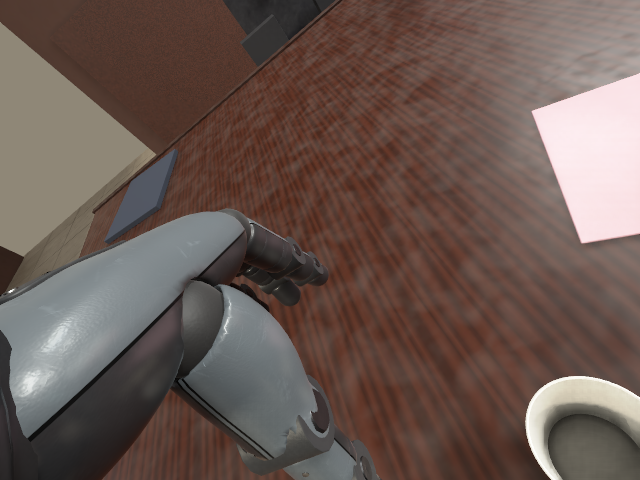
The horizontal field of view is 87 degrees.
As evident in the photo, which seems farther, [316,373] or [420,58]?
[420,58]

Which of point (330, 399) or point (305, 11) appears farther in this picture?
point (305, 11)

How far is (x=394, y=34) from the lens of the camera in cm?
89.0

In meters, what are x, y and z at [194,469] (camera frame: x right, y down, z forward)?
(-0.173, 0.317, 0.463)

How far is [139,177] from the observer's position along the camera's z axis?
1375 millimetres

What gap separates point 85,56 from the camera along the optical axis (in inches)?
123.07

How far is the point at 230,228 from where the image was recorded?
117mm

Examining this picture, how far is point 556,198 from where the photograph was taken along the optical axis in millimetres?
403

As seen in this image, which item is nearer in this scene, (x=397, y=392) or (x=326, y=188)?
(x=397, y=392)

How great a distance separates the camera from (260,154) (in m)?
0.919

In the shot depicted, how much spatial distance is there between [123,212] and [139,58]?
2.823 meters

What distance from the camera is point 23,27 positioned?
291.3cm

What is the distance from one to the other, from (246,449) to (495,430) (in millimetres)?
308

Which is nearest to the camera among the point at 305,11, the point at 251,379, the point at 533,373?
the point at 251,379

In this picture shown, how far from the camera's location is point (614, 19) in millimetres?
511

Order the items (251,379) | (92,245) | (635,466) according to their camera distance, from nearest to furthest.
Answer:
(251,379) → (635,466) → (92,245)

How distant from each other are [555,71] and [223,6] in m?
3.584

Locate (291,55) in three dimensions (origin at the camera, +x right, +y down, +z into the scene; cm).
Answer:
(-10.7, -69.4, 126.1)

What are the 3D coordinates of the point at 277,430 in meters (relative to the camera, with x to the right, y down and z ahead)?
(-0.011, 0.051, 0.090)

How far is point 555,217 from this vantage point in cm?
39.1

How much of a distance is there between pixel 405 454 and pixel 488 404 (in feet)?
0.318

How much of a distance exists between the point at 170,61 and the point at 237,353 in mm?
4015

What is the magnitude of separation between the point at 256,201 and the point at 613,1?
726 millimetres
